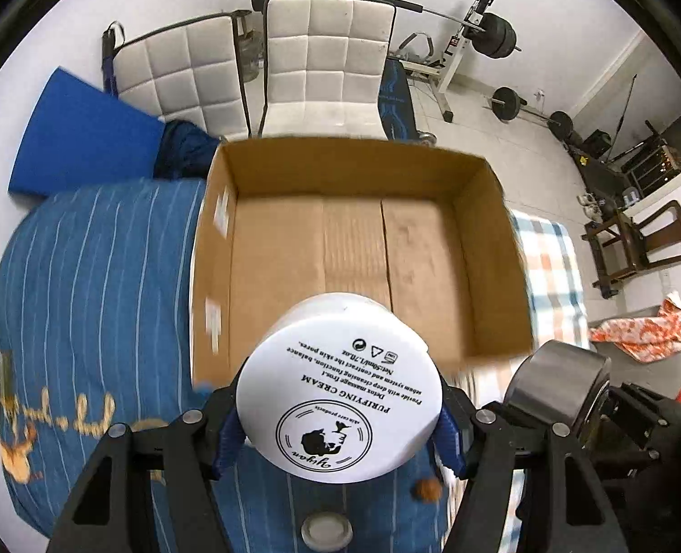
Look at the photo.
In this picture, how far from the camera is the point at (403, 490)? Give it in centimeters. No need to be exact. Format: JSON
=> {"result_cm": 27}
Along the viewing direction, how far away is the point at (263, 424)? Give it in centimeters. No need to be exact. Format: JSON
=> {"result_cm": 8}
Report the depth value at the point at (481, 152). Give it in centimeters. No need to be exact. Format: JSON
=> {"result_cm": 148}
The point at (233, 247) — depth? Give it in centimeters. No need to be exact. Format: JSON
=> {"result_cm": 33}
